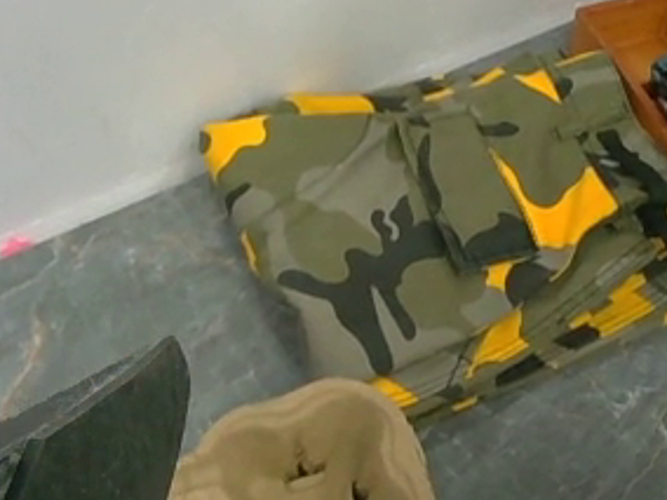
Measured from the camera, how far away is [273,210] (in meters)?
0.602

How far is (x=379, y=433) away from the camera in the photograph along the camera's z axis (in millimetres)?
451

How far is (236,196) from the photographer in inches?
24.38

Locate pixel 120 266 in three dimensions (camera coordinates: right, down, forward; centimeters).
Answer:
(-13.8, 1.1, 63.4)

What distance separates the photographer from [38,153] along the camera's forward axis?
24.15 inches

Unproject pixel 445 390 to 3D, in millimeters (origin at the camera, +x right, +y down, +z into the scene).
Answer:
(66, 82, 534)

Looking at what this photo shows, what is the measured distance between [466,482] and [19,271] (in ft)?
1.059

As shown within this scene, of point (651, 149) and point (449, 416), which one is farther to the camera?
point (651, 149)

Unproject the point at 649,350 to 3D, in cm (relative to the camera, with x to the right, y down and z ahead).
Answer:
(20.4, 6.6, 57.6)

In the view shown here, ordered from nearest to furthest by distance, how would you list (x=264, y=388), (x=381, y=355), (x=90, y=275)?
1. (x=381, y=355)
2. (x=264, y=388)
3. (x=90, y=275)

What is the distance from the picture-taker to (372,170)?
0.623 metres

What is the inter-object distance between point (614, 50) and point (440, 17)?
13.4cm

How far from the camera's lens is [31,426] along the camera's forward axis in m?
0.111

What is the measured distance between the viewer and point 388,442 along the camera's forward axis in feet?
1.457

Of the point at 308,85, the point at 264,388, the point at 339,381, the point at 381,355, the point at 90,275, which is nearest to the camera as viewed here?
the point at 339,381

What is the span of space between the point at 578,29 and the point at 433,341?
0.306 meters

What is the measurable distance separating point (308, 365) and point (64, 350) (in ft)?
0.524

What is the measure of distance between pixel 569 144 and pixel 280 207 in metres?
0.202

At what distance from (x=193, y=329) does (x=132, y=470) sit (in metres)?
0.478

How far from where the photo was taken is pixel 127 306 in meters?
0.615

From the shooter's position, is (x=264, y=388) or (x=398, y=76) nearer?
(x=264, y=388)

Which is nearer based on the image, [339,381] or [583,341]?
[339,381]

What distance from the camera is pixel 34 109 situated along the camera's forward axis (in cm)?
58.7
